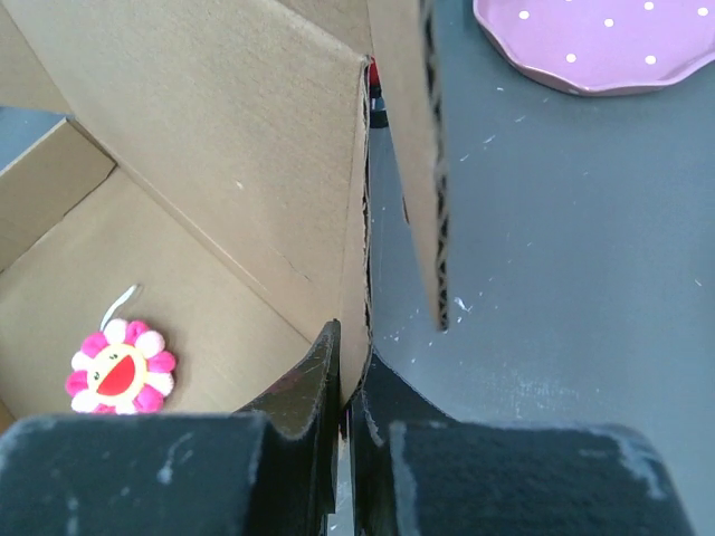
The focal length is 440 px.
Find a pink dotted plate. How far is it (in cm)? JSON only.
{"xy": [582, 47], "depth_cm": 30.9}
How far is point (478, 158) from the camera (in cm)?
31.2
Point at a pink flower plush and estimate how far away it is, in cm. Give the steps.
Location: (123, 365)
Edges: (71, 364), (173, 368)
Span in the image = sqrt((173 - 71)**2 + (368 - 364)**2) = 102 px
Actual span ~ 7.1 cm
Depth = focal length * actual span / span in the image = 440 * 7.1 / 102 = 30.6 cm
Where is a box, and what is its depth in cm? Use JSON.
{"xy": [103, 217], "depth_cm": 34.7}
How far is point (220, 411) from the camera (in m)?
0.295
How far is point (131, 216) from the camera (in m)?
0.344
